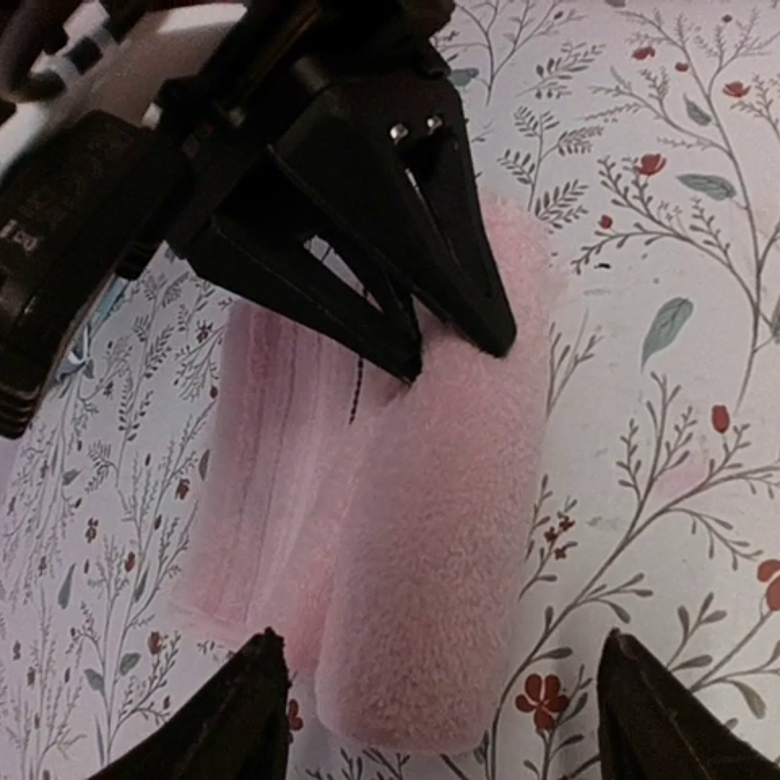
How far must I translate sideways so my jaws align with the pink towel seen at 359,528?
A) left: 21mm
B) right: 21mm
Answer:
A) left: 21mm
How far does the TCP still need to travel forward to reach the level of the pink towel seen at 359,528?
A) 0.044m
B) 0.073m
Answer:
A) 0.044m
